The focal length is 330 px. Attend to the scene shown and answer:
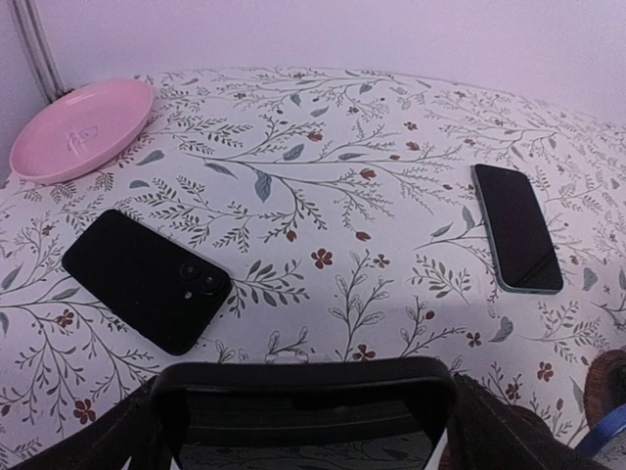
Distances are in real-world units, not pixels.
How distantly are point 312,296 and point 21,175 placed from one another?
0.329 meters

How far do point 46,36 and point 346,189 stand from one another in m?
0.537

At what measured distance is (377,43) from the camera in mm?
418

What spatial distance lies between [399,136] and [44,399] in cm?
41.1

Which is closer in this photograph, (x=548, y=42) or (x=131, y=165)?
(x=131, y=165)

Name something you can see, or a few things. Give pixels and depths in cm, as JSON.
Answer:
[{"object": "pink dish", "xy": [83, 127], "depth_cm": 34.7}, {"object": "black-cased phone", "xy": [147, 277], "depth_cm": 22.5}]

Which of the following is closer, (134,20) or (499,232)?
(499,232)

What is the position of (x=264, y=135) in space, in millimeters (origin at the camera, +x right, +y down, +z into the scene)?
(-48, -100, 341)

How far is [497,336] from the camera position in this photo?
0.213 metres

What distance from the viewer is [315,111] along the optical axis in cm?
37.4

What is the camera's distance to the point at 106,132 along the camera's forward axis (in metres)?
0.337

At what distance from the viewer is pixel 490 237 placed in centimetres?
26.3

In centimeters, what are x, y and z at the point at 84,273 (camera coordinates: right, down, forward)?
(-17.9, 3.4, 22.3)

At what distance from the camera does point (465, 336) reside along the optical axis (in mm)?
214

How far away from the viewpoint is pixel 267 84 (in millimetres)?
413

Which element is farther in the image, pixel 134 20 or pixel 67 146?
pixel 134 20

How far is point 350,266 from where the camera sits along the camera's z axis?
248 mm

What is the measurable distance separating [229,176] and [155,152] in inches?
3.87
